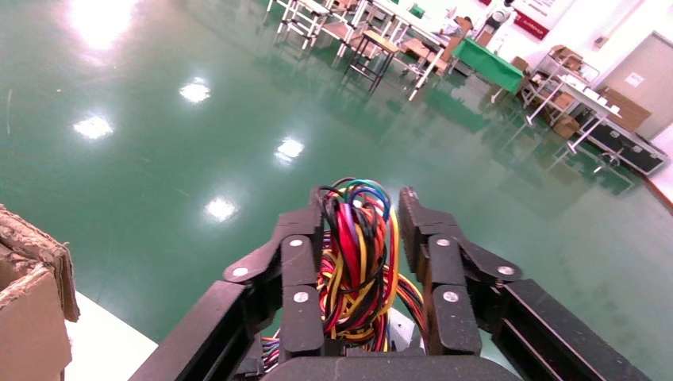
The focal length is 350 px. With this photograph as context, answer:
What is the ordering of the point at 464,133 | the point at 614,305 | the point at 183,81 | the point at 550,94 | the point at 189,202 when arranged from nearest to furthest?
the point at 189,202
the point at 183,81
the point at 614,305
the point at 464,133
the point at 550,94

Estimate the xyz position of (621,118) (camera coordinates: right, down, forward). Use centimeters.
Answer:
(392.4, -105.3, 476.5)

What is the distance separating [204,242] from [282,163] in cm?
72.1

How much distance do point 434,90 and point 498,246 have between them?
8.431 ft

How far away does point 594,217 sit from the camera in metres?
3.497

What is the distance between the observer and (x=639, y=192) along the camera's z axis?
14.988ft

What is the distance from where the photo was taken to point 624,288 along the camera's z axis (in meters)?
2.749

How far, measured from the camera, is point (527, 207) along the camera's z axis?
10.075 feet

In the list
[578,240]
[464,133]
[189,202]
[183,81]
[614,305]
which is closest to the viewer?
[189,202]

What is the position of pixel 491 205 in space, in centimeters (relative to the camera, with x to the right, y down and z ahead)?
(123.6, 9.4, 279.3)

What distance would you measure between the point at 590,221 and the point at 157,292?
12.568 feet

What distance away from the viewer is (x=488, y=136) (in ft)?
12.969

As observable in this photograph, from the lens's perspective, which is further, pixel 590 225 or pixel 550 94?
pixel 550 94

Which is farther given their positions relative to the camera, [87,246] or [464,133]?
[464,133]

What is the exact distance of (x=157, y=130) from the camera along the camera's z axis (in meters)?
1.717

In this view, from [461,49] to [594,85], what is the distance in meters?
2.427

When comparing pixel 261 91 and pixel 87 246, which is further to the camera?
pixel 261 91

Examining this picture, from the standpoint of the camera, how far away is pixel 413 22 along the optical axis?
2.972 meters

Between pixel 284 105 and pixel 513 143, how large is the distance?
298.3 centimetres

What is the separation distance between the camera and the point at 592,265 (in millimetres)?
2808

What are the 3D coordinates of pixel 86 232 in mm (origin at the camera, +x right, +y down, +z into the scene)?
(-894, 134, 1216)

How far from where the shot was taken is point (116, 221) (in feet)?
4.240

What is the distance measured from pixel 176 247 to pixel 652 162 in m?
6.074
